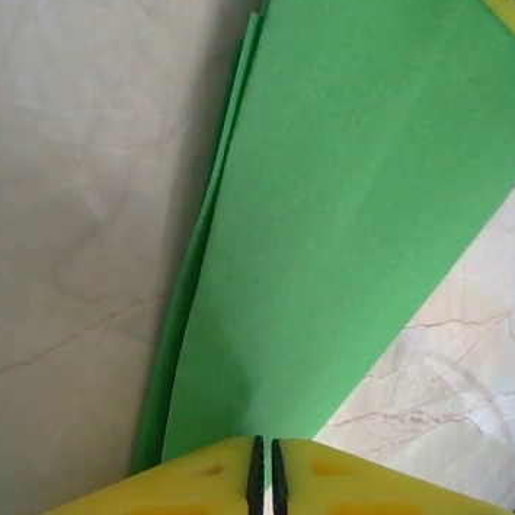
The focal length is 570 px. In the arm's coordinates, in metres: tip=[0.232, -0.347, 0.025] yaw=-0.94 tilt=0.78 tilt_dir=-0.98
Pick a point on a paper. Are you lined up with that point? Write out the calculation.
Paper: pixel (373, 162)
Going straight down, the gripper lands at: (231, 439)
Error right in the image ≈ 0.025 m
Error up in the image ≈ 0.045 m
Image right, in the arm's axes = (cos(yaw), sin(yaw)) = (cos(-0.94), sin(-0.94)) = (0.590, -0.808)
Image up, in the arm's axes = (-sin(yaw), cos(yaw)) = (0.808, 0.590)
Move = error right × image right + error up × image up = 0.025 × (0.590, -0.808) + 0.045 × (0.808, 0.590) = (0.051, 0.006) m
Goal = tip + move = (0.232, -0.347) + (0.051, 0.006) = (0.283, -0.341) m
Distance to move = √(0.051² + 0.006²) = 0.051 m
Lined up (within 0.02 m)? 0.051 ≥ 0.02, so no
